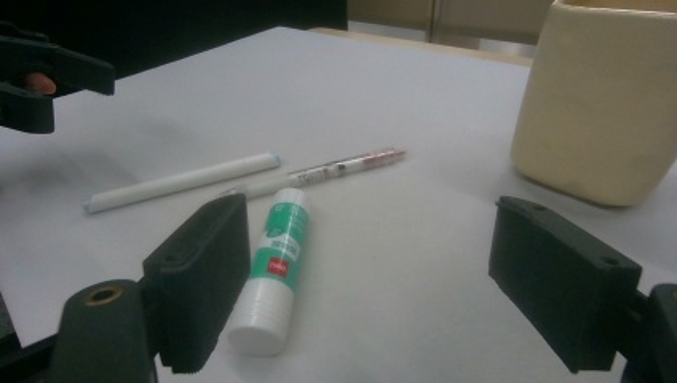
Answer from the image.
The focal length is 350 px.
Taking the cream square cup at pixel (596, 99) as the reference, how far behind it is the white pen at pixel (182, 182) in depth?
a) 7.3 cm
b) 12.2 cm
a
Need depth of point (644, 209) from the camera.
a) 44.7 cm
b) 21.5 cm
c) 93.0 cm
d) 193.4 cm
b
depth of point (152, 316)
a) 1.0 cm
b) 1.9 cm
c) 3.5 cm
d) 6.4 cm
d
What's the distance between the cream square cup at pixel (596, 99) and point (479, 168)?
a) 5.4 cm
b) 8.6 cm
b
Depth order question: does point (304, 238) come after point (142, 166) going away from the camera?
a) Yes
b) No
b
